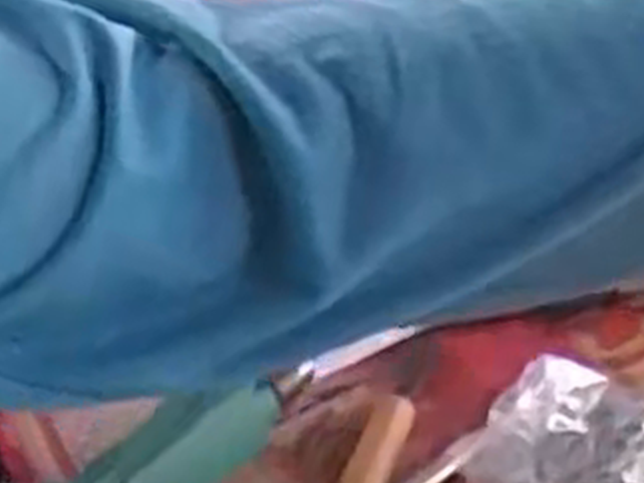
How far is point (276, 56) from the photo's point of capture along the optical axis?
1.200ft

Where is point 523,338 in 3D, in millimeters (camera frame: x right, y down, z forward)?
(168, 81, 1106)

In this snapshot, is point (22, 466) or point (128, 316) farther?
point (22, 466)

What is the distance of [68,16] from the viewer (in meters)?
0.332

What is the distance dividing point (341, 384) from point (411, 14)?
2.286 feet

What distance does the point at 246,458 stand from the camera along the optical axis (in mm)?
972

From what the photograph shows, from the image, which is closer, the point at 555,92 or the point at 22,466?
the point at 555,92

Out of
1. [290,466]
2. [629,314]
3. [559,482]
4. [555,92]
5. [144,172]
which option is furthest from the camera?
[629,314]

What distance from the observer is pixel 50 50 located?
1.084 ft

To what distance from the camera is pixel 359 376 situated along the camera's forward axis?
1.058 meters

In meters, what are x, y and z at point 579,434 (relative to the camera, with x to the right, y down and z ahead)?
(0.174, 0.130, 0.897)

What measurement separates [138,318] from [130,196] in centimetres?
3.7

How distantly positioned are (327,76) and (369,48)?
15 mm

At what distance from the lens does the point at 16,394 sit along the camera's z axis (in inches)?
13.82

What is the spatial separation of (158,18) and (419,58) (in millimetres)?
73

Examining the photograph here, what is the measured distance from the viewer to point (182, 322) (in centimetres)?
34.4

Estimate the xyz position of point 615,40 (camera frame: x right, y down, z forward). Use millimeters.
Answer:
(80, -55, 361)

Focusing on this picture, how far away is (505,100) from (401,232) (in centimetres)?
4.6

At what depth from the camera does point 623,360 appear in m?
1.058

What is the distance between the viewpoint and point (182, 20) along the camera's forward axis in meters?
0.362

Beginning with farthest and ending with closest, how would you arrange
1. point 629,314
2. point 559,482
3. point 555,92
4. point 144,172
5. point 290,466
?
point 629,314 > point 290,466 > point 559,482 > point 555,92 > point 144,172

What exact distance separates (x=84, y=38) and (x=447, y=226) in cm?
10.7

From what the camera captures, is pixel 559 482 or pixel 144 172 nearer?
pixel 144 172
